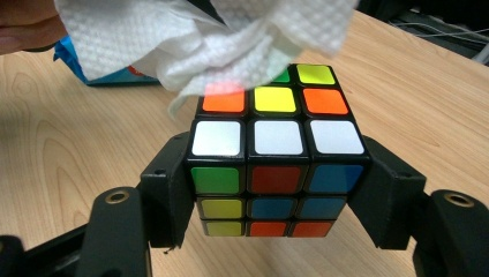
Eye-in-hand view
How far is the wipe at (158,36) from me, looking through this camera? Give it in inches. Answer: Its depth is about 3.8 in.
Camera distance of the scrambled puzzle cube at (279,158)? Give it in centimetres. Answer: Depth: 7.3 cm.
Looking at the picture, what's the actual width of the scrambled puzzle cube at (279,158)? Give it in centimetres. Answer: roughly 5.4 cm
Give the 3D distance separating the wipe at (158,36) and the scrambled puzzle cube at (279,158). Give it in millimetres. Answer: I'd say 67 mm.
